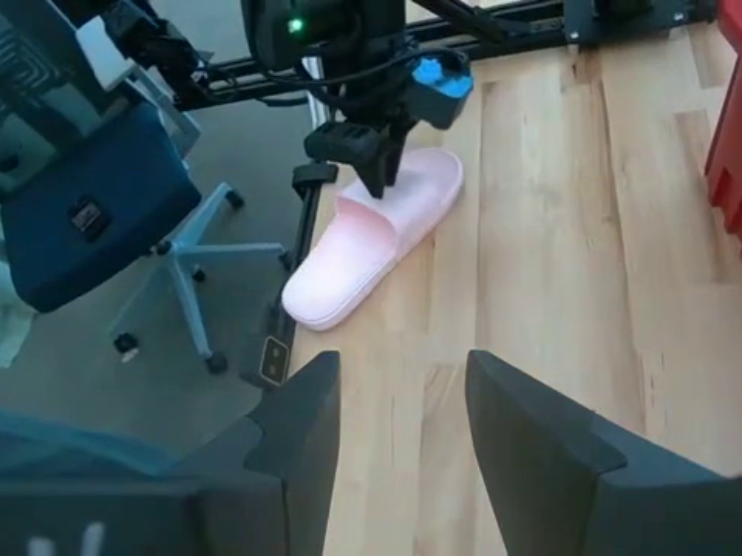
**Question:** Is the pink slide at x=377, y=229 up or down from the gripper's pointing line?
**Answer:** It's down.

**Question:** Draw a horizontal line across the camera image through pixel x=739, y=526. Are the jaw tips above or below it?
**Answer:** In the camera image, the jaw tips are above pixel x=739, y=526.

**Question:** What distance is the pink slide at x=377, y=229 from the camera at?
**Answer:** 543 millimetres or so.

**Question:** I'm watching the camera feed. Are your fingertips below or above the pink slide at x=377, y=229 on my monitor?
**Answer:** In the shot, the fingertips are below the pink slide at x=377, y=229.

